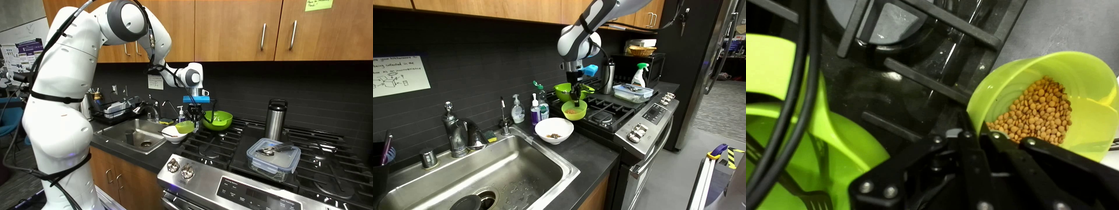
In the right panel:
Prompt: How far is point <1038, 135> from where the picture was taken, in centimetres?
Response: 19.2 centimetres

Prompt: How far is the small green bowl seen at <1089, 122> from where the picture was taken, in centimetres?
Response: 17.7 centimetres

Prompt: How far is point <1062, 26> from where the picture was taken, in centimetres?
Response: 29.0 centimetres

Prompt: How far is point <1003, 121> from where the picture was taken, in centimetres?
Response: 19.6 centimetres

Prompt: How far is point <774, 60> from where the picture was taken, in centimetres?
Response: 11.8 centimetres

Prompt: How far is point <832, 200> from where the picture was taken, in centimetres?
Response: 22.3 centimetres

